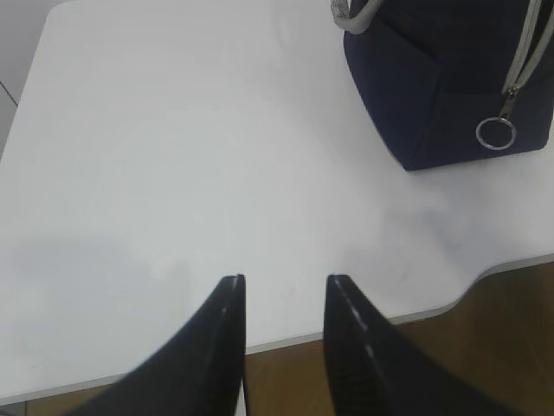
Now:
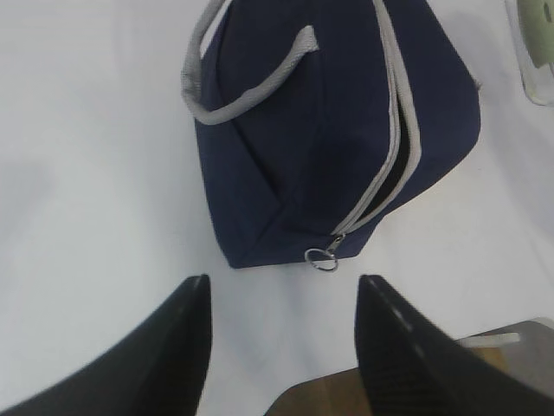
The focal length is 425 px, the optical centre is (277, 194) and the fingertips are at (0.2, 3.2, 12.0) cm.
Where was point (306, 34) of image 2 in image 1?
out of view
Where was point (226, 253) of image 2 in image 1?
[398, 157]
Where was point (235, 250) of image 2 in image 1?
[407, 151]
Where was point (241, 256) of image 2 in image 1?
[413, 153]
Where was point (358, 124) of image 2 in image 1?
out of view
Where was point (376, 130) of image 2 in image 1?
out of view
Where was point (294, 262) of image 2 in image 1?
[472, 157]
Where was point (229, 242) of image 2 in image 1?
[399, 143]
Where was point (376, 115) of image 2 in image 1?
out of view
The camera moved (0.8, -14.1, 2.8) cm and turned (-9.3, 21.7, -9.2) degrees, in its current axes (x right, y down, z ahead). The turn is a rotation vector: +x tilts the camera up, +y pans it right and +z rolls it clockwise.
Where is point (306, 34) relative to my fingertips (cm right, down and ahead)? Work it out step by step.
In image 1: out of view, so can't triangulate
Depth by eye ≈ 22.7 cm
Right of the camera ≈ 1.6 cm
Down from the camera ≈ -8.4 cm
From the fingertips = (right, down, depth) - fingertips = (1.6, -8.4, 22.7) - (0.2, 3.2, 12.0) = (1.4, -11.6, 10.7) cm
Would closing now pinch that exact spot? no
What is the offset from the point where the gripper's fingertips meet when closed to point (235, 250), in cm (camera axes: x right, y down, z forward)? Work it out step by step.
In image 1: (407, 151)
Lens distortion: small
With the camera's turn undone = (407, 151) rotated by (9.3, -21.7, 9.2) degrees = (254, 91)
Shift in y = 91 - 250 = -159 px
Pixels from centre = 91 - 194 = -103 px
Depth = (focal length * move down - pixels from centre * move ahead) / shift = (425 * (-14.1) - (-103) * 2.8) / (-159) = (-5992.5 - (-288.4)) / (-159) = -5704.1 / (-159) = 35.9 cm
Right of the camera = (x - centre x) * depth / focal length = (235 - 277) * 35.9 / 425 = -3.5 cm
Down from the camera = (y - centre y) * depth / focal length = (250 - 194) * 35.9 / 425 = 4.7 cm
From the fingertips = (right, down, depth) - fingertips = (-3.5, 4.7, 35.9) - (0.2, 3.2, 12.0) = (-3.7, 1.5, 23.9) cm
Would closing now pinch that exact spot? no
